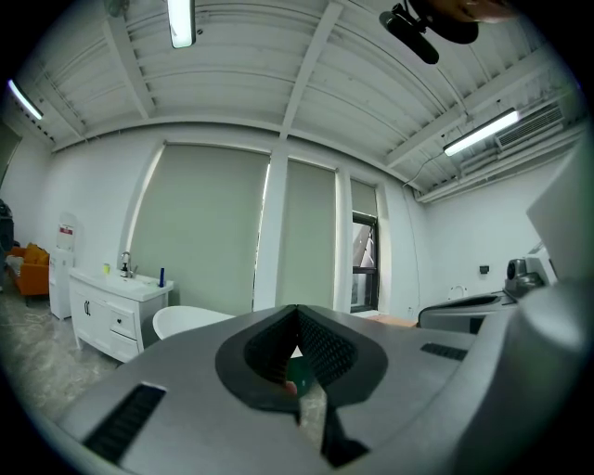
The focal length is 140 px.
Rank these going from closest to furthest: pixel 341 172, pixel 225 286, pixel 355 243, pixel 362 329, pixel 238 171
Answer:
pixel 362 329 → pixel 225 286 → pixel 238 171 → pixel 341 172 → pixel 355 243

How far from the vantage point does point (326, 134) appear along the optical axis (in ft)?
5.37

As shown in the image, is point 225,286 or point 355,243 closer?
point 225,286

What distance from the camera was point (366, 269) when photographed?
2.04 metres

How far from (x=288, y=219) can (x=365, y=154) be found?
1.53 meters

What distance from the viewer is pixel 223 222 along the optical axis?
1.45m

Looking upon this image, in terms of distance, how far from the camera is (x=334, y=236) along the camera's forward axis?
1.84 m

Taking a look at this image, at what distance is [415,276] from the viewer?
2.02 meters

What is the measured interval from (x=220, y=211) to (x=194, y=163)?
777 mm

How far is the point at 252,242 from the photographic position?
1512 mm

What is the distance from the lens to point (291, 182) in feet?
5.82

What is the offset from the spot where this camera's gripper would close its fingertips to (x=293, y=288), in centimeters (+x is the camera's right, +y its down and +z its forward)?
(-4.8, 52.6, 145.7)

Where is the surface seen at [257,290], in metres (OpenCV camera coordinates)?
(-0.393, 0.523, 1.311)

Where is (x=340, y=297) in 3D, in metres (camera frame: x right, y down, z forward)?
(0.524, 0.726, 1.599)

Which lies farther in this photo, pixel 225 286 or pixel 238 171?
pixel 238 171

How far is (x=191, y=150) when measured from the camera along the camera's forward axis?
1427 mm

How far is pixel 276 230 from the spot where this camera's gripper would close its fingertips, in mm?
1393

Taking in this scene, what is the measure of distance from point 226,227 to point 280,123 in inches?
56.04

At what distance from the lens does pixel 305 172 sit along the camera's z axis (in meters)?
1.87

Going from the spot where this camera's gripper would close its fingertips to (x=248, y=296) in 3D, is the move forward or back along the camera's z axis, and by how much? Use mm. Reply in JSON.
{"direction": "forward", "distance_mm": 1292}

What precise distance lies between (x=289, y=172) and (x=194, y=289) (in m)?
1.83

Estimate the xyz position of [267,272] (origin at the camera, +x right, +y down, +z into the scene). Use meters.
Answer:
(-0.297, 0.346, 1.374)

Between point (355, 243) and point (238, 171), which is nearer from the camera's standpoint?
point (238, 171)

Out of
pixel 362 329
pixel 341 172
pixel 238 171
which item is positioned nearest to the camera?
pixel 362 329

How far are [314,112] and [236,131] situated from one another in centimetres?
101.6

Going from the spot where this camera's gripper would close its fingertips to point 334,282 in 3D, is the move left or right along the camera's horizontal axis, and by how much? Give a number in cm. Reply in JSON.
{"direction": "right", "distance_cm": 47.3}

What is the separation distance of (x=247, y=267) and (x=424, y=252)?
316.3 cm
